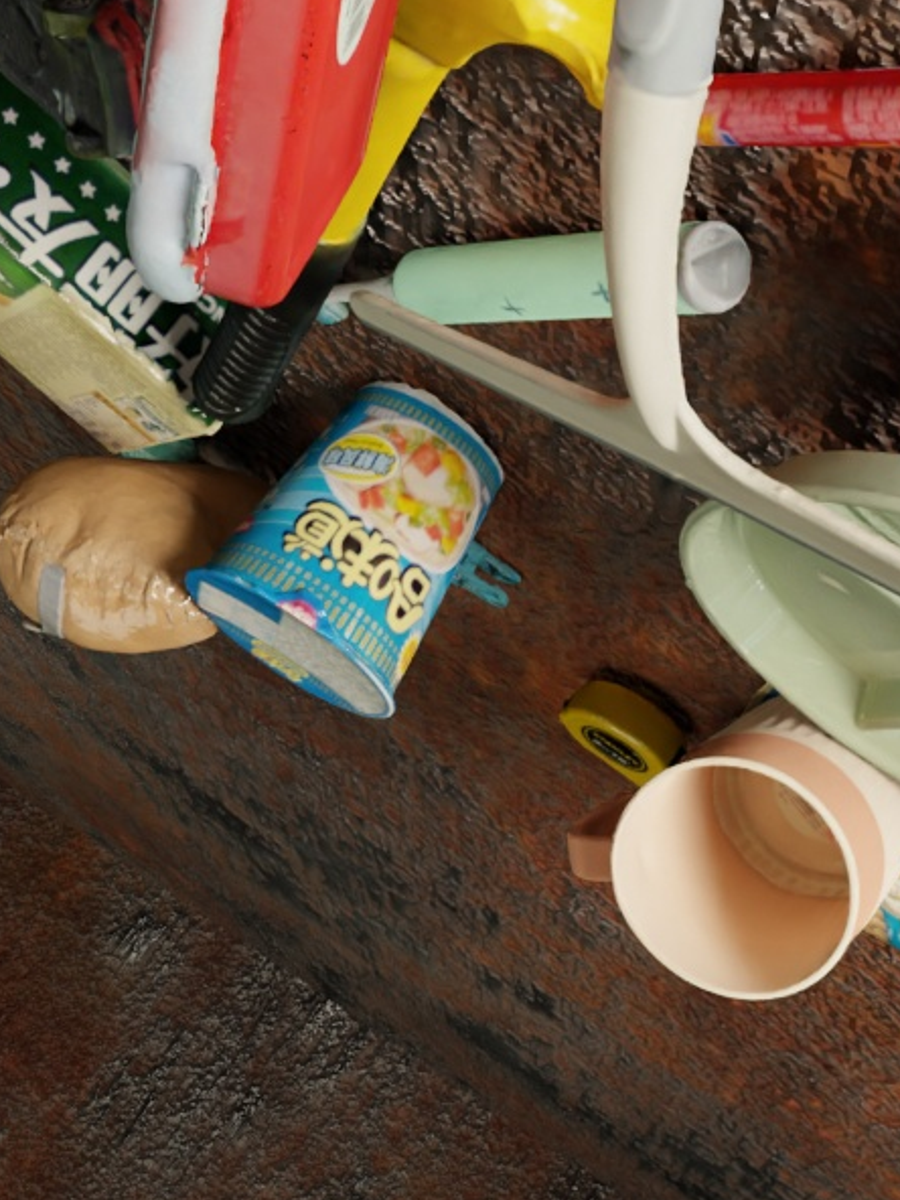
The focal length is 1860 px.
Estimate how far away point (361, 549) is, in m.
0.69
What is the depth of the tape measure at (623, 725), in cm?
86.9
